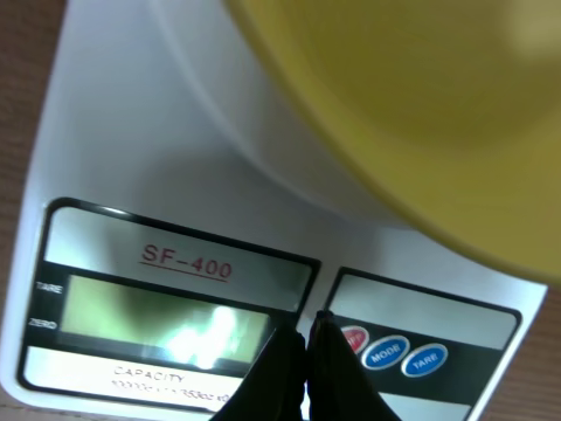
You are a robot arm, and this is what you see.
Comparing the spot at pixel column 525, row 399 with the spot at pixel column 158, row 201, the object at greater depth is the spot at pixel column 525, row 399.
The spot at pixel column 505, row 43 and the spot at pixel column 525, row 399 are 15 cm apart.
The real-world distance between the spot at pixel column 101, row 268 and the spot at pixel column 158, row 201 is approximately 2 cm.
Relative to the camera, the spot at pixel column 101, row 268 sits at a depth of 10 cm.
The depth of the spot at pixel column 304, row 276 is 10 cm.
